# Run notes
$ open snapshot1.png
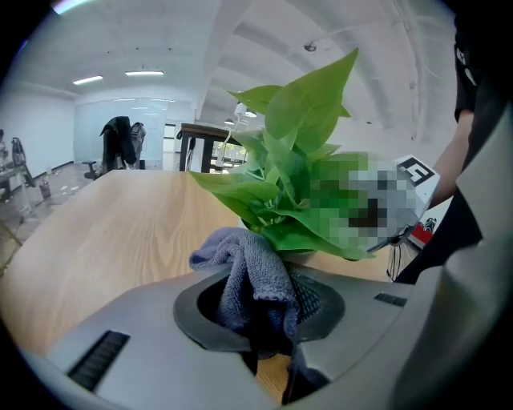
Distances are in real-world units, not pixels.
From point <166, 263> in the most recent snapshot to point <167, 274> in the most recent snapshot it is 2.0 cm.
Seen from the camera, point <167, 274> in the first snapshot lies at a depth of 12.8 cm.
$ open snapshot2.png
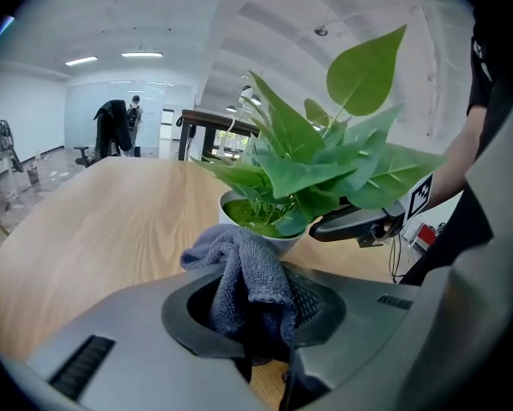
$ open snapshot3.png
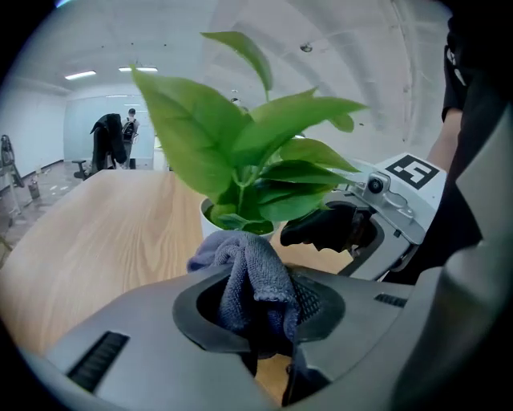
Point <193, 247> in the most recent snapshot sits 19.2 cm from the camera.
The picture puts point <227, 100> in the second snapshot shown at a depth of 455.1 cm.
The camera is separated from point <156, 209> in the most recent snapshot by 24.5 cm.
